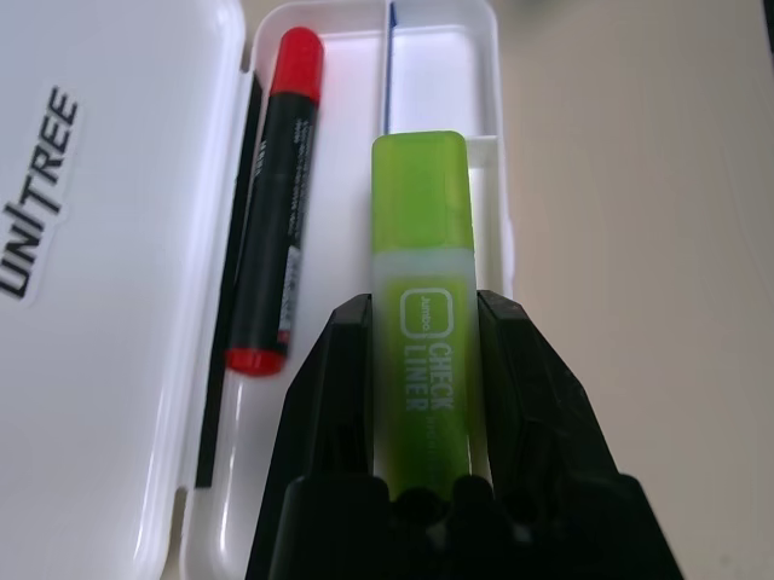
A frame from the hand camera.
Comparing the red marker at (275, 206) and the lime-green highlighter at (421, 243), the smaller distance from the camera belongs to the lime-green highlighter.
